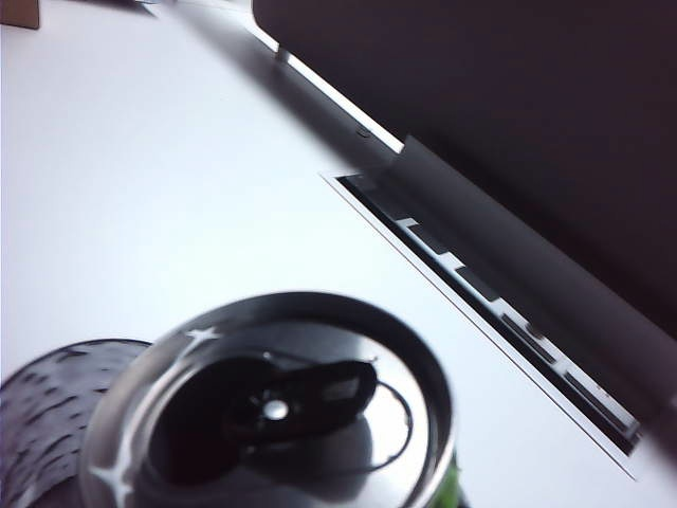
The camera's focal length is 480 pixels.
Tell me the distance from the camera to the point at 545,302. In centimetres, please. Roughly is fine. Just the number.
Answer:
47
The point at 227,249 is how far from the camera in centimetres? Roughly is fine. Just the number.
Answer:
38
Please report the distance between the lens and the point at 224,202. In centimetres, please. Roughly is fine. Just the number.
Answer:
43
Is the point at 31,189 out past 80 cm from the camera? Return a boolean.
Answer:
False
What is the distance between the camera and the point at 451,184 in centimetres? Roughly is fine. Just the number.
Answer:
53
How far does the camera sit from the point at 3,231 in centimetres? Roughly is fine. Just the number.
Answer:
32
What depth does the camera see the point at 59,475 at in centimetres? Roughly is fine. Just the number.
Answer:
20
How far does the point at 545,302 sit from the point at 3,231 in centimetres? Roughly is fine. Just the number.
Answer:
45
